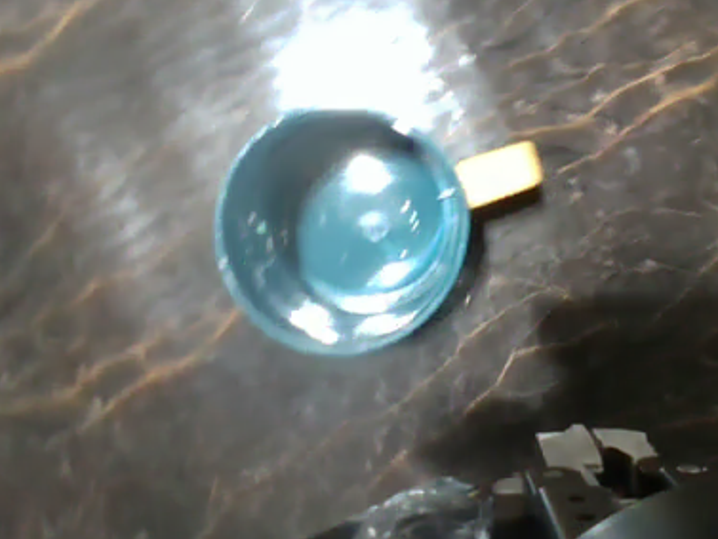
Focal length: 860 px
Question: Is the camera more than 32 inches away from the cup located at 343,233? True or false?
Answer: False.

Question: Tell me the distance from the viewpoint to the spot at pixel 351,368.
Answer: 15.0 inches.

Question: Work out how far the spot at pixel 328,412 is from the camera's viewpoint.
Answer: 15.0 inches.

Question: In this image, is the spot at pixel 141,218 over 10 inches away from the camera? True or false?
Answer: True.

Question: What's the range from the camera to the spot at pixel 446,419?
Answer: 14.8 inches.

